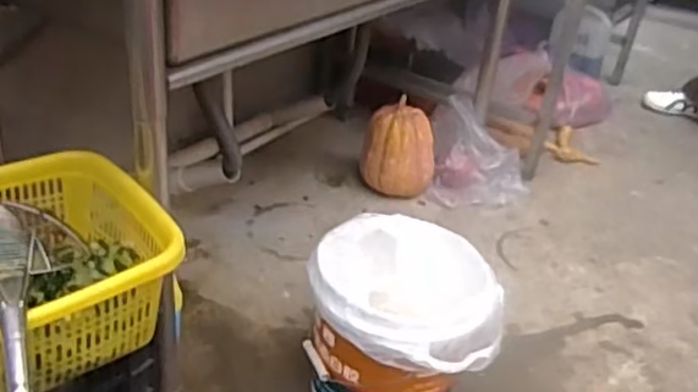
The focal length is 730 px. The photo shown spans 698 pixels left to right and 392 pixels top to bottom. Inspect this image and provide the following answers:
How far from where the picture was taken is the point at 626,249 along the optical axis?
5.429 ft

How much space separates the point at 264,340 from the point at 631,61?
193.6cm

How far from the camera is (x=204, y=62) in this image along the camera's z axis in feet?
3.030

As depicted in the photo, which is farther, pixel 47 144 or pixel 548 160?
pixel 548 160

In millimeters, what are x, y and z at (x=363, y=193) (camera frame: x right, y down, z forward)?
(32, -8, 1735)

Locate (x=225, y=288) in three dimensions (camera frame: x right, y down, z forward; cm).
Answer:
(-23.7, 17.5, 138.7)

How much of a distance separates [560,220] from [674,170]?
1.622ft

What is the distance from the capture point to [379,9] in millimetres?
1270

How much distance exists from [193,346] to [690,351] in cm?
88.9

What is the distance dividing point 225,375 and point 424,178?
705mm

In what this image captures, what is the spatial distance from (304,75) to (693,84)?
1.257 meters

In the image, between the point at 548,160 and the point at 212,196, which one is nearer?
the point at 212,196

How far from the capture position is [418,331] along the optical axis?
99.4cm

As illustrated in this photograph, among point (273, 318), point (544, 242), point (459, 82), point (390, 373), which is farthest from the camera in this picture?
point (459, 82)

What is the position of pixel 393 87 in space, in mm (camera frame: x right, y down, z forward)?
(117, -299, 1982)

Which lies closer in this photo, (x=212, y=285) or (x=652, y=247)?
(x=212, y=285)

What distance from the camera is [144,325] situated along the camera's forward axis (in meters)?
0.843

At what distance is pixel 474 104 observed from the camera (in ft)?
5.995

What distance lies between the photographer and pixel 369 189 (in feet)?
5.699

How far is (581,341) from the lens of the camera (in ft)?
4.514

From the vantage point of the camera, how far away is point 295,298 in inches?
54.40

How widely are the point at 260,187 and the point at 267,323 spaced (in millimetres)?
466

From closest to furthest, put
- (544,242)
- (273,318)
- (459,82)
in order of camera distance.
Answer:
(273,318)
(544,242)
(459,82)
